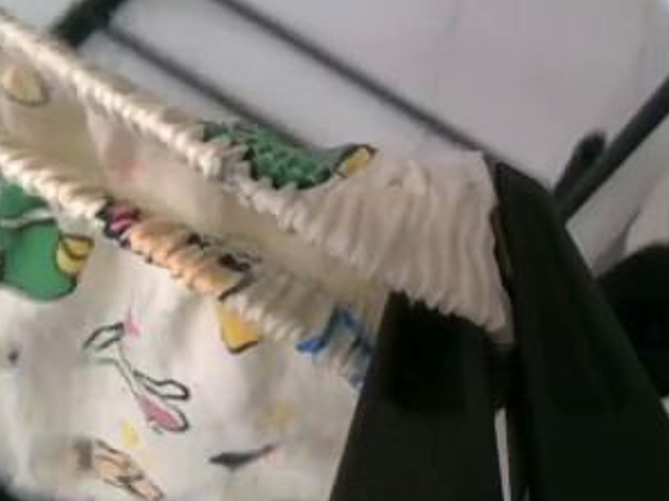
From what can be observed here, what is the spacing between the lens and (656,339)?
1.631 ft

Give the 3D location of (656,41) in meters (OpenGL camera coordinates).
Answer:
(0.547, 0.355, -1.175)

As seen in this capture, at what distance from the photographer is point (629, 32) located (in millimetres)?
1175

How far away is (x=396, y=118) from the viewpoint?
42.56 inches

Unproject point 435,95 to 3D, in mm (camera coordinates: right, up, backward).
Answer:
(155, 237, -1102)

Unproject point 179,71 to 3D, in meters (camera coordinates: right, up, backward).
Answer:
(-0.221, 0.261, -1.075)

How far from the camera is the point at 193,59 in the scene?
108.5cm

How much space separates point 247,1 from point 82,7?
236 mm

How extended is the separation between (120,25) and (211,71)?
0.149 meters

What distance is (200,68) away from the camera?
42.56 inches

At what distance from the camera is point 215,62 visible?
1087mm

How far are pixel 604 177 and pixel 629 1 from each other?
22.91 inches

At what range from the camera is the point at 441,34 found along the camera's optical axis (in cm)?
113.9

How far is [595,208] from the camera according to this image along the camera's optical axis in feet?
3.478

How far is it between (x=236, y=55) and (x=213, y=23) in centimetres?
6.4

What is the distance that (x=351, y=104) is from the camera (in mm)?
1082
